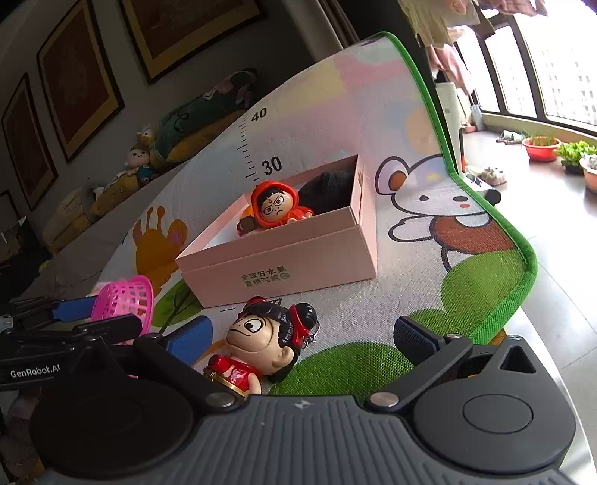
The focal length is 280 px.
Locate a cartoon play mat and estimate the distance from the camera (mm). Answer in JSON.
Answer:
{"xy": [429, 231], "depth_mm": 259}

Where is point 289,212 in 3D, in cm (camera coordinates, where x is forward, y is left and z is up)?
(29.1, 1.3, 4.3)

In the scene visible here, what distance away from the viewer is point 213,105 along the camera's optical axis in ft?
3.042

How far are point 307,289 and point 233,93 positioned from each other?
3.132 feet

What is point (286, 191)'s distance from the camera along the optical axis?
0.289 m

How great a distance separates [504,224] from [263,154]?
348 mm

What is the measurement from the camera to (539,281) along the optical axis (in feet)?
0.494

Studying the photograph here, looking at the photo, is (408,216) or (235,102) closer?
(408,216)

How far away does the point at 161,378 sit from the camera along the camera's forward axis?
0.208 ft

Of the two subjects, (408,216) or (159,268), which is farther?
(159,268)

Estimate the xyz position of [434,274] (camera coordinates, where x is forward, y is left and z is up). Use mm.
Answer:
(205, -105, -16)

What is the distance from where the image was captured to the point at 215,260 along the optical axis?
263 mm

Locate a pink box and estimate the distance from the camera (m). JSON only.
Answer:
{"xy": [284, 257], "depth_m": 0.242}

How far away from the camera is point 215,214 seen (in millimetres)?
473

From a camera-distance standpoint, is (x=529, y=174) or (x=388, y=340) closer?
(x=388, y=340)

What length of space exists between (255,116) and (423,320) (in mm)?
409

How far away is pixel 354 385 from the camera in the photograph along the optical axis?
15.2cm

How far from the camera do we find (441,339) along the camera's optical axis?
8.9 cm

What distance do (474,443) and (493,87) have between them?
131.50 inches
